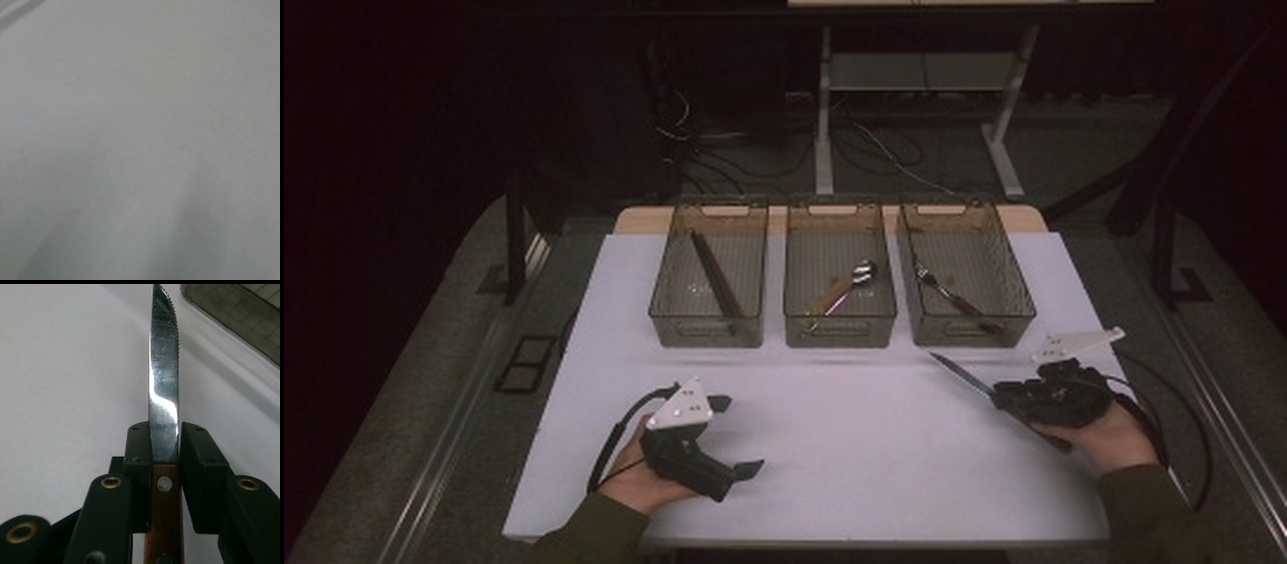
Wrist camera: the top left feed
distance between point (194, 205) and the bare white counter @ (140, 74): 0.086 meters
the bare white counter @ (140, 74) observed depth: 0.197 meters
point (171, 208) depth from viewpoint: 0.146 meters
